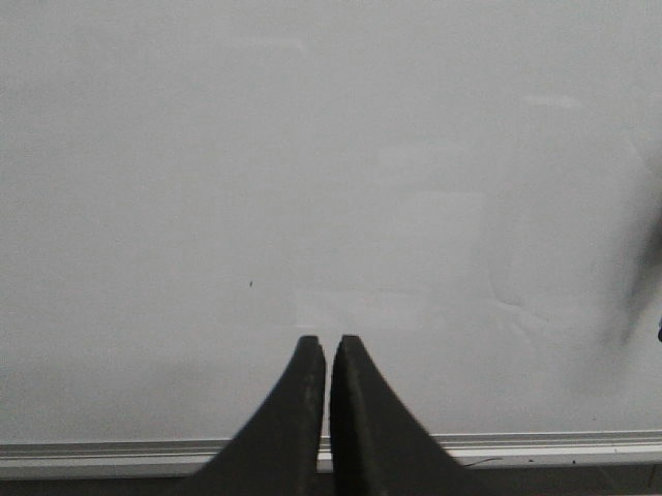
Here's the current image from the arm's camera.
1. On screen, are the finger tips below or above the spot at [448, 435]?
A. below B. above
B
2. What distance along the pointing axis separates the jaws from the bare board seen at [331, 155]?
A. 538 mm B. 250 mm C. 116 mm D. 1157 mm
C
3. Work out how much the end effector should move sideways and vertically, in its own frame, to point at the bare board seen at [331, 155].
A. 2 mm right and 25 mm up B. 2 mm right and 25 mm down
A
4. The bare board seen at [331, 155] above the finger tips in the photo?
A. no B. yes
B
